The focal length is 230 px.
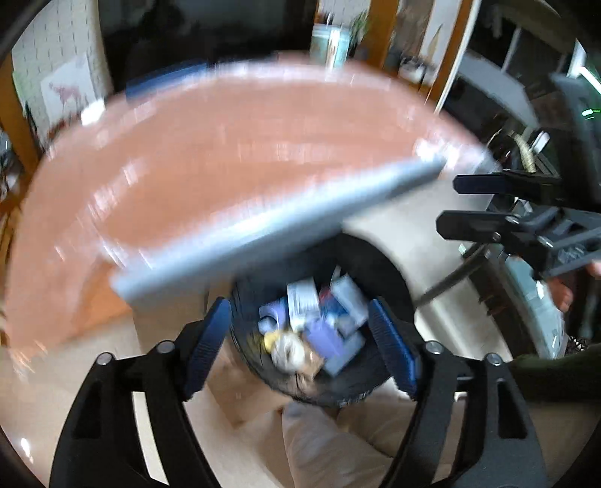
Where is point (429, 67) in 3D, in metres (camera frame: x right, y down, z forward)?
(1.250, -1.694, 1.429)

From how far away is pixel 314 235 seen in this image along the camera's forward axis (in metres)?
0.16

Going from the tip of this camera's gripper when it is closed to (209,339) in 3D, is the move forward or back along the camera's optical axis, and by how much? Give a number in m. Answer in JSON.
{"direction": "back", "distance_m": 0.043}

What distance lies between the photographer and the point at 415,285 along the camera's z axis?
1.05 meters

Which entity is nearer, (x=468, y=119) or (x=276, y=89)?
(x=276, y=89)

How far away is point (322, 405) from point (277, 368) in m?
0.13

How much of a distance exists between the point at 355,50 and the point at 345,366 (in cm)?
208.8

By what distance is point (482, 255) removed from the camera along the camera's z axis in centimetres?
51.8

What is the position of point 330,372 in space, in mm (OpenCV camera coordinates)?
(52, 208, 334)

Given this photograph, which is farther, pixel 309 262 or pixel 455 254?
pixel 455 254

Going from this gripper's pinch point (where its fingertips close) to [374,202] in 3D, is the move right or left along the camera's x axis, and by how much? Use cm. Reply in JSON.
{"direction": "right", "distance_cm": 6.0}

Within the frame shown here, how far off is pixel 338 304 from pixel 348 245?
104mm

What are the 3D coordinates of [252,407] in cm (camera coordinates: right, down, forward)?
(-9.3, 33.1, 37.8)

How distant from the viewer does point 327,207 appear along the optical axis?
0.15m

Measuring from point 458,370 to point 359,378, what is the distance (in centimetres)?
25.6

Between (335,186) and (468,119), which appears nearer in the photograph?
(335,186)

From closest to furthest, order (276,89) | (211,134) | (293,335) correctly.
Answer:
1. (211,134)
2. (276,89)
3. (293,335)

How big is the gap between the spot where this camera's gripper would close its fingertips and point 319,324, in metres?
0.25

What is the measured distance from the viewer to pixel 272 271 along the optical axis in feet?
1.11

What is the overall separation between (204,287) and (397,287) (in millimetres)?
268

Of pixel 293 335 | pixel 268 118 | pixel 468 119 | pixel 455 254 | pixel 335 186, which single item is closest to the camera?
pixel 335 186

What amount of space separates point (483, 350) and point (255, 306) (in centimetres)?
131.9

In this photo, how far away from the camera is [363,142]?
0.23 metres

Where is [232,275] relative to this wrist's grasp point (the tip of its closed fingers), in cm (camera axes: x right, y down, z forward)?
(-4.3, -1.5, 1.5)

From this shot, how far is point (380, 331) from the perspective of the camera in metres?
0.10

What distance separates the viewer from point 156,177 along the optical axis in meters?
0.17

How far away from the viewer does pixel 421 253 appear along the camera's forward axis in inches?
45.27
